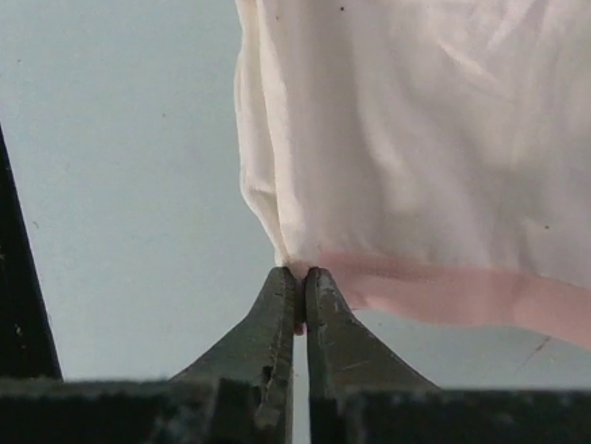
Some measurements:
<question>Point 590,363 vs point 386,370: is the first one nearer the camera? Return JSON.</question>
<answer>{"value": false}</answer>
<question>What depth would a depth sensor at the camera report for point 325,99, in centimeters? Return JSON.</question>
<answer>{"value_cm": 15.3}</answer>
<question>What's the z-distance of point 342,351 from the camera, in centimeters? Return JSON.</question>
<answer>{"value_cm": 9.1}</answer>
